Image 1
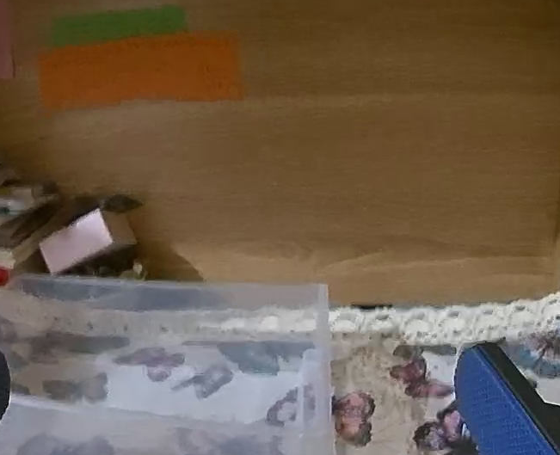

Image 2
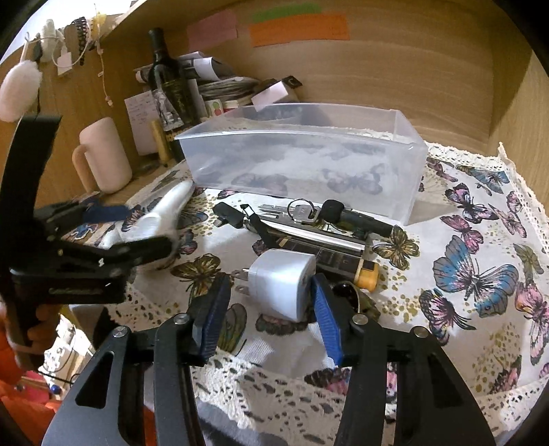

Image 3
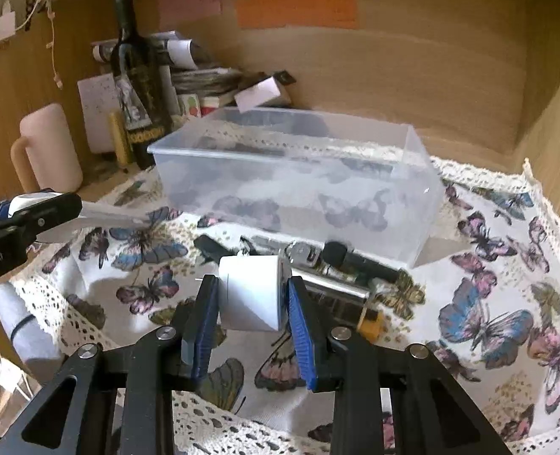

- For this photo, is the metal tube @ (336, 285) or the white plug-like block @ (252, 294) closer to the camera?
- The white plug-like block is in front.
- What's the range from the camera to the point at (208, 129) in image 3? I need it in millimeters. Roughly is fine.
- Around 308 millimeters.
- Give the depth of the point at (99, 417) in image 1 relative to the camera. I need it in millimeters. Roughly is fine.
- About 255 millimeters.
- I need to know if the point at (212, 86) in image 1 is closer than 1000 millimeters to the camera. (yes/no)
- yes
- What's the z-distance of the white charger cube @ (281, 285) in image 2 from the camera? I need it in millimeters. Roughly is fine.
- Approximately 104 millimeters.
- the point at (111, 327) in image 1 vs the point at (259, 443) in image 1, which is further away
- It would be the point at (111, 327) in image 1.
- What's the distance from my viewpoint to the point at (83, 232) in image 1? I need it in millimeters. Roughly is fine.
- The point at (83, 232) in image 1 sits about 456 millimeters away.
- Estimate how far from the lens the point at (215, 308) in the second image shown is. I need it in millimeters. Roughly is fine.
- The point at (215, 308) in the second image shown sits about 81 millimeters away.
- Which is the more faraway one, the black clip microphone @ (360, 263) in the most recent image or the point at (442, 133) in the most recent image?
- Farther: the point at (442, 133) in the most recent image
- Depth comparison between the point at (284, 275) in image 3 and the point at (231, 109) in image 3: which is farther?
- The farther one is the point at (231, 109) in image 3.
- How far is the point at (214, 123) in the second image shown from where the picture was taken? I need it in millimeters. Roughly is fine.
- Somewhere near 268 millimeters.
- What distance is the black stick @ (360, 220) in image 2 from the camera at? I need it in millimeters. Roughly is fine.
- Approximately 158 millimeters.
